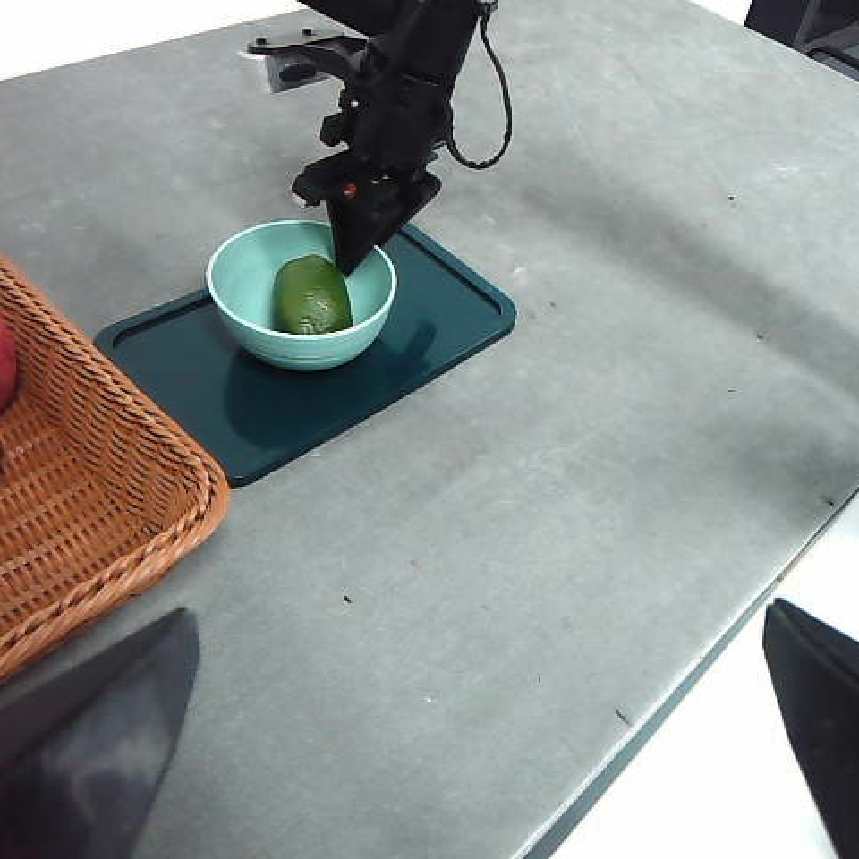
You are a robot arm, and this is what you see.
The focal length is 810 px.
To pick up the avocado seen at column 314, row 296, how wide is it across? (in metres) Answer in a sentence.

For the avocado seen at column 314, row 296, the width is 0.048 m.

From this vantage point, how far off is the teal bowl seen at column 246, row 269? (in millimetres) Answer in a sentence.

The teal bowl seen at column 246, row 269 has a depth from the camera of 551 mm.

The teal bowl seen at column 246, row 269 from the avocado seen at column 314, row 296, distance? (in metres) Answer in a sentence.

The actual distance between the teal bowl seen at column 246, row 269 and the avocado seen at column 314, row 296 is close to 0.056 m.

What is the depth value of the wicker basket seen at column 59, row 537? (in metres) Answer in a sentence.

In camera coordinates, the wicker basket seen at column 59, row 537 has a depth of 0.440 m.

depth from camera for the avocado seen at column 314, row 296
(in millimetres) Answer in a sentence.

The avocado seen at column 314, row 296 appears at a camera distance of 534 mm.

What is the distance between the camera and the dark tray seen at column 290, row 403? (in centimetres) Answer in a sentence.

The range from the camera to the dark tray seen at column 290, row 403 is 53.4 cm.

